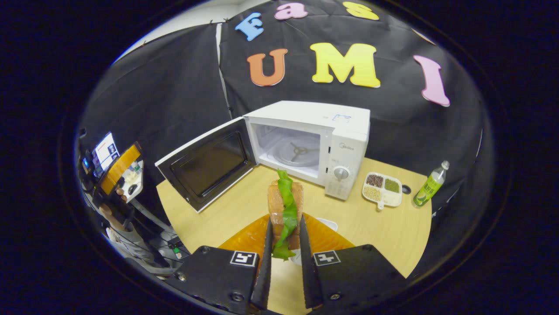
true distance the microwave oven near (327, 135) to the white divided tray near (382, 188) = 0.324 m.
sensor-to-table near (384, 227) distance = 0.288 m.
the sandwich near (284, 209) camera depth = 0.121 m.
